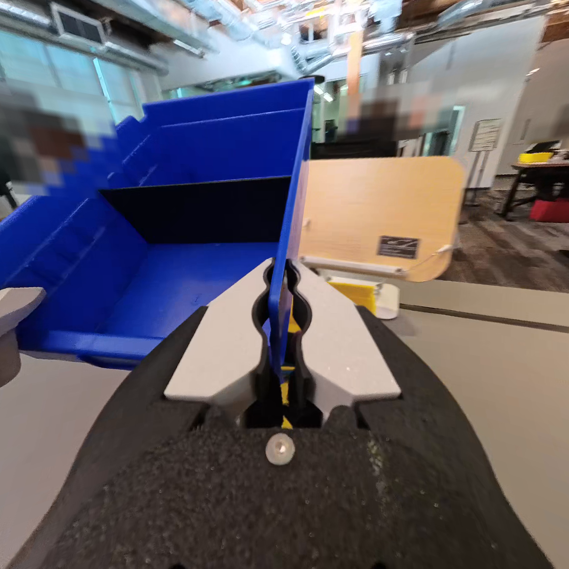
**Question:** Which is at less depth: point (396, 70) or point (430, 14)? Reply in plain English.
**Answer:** Point (430, 14) is closer.

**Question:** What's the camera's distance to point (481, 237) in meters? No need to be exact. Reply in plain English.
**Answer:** About 2.8 m.

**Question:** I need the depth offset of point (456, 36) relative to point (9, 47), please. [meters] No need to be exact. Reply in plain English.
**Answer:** 0.9 m behind.

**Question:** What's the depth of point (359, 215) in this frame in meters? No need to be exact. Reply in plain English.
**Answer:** The depth is 0.5 m.

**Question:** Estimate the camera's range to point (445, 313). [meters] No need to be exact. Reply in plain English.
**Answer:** 0.5 m, roughly.

